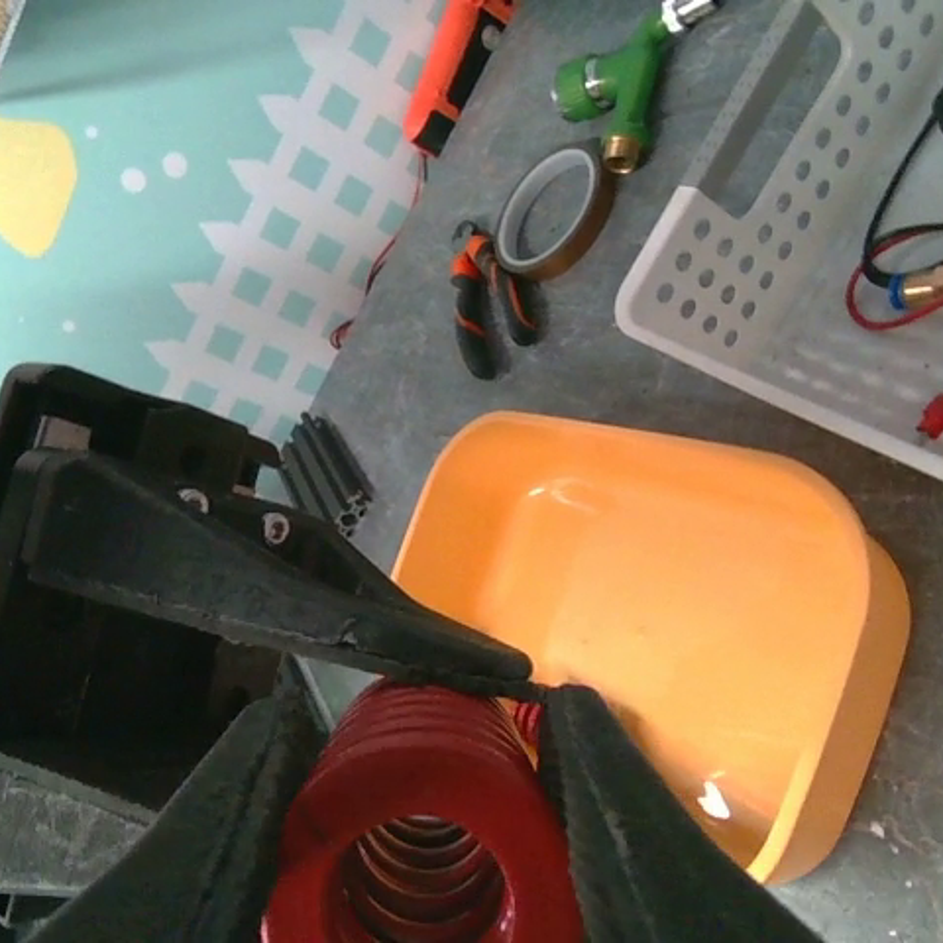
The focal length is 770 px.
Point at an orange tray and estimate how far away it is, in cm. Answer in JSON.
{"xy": [659, 590], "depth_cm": 36.1}
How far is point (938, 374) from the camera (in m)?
0.288
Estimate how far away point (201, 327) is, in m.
0.719
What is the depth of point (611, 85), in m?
0.469
